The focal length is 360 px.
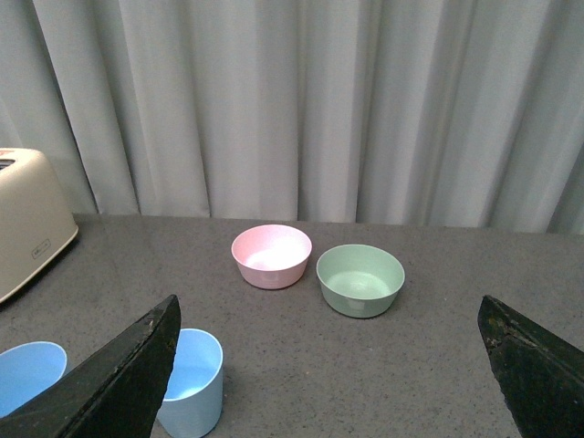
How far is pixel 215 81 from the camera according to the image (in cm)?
58.7

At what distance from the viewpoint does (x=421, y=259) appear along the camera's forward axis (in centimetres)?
59.5

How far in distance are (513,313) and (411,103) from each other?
57.2 cm

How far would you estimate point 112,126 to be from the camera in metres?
0.623

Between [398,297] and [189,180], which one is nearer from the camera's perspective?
[398,297]

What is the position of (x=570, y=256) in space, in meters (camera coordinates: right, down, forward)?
(0.464, 0.056, 0.601)

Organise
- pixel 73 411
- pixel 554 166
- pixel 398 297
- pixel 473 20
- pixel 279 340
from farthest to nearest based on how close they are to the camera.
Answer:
pixel 554 166 → pixel 473 20 → pixel 398 297 → pixel 279 340 → pixel 73 411

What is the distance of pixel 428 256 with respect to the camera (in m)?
0.603

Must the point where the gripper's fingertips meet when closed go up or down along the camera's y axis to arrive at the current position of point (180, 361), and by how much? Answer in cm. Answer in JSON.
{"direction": "down", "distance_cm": 12.0}

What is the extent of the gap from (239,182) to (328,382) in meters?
0.399

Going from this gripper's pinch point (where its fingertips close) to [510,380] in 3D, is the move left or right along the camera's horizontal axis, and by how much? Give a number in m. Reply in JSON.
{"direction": "right", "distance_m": 0.044}

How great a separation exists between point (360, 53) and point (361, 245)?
0.290m

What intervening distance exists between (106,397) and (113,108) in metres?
0.655

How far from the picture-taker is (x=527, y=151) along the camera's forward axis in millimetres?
642

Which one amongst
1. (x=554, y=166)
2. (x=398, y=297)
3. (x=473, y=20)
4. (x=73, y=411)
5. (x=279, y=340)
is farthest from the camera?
(x=554, y=166)

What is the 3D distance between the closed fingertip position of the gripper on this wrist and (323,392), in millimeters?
329

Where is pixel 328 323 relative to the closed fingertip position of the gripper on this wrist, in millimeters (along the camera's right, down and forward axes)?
(39, 108, 371)

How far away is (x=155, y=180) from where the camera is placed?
0.668 meters

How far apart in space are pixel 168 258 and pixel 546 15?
669 millimetres

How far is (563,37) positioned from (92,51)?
0.717 meters

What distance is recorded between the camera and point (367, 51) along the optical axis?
0.556 metres

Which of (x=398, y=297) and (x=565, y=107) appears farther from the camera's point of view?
(x=565, y=107)

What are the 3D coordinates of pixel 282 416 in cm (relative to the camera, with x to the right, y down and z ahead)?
(-1.0, 19.5, 36.4)

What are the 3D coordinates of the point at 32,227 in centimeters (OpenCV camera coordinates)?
(-38.7, 0.6, 53.5)

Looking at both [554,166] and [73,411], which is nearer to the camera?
[73,411]

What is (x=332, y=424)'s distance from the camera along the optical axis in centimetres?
35.7

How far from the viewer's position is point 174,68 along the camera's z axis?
1.855ft
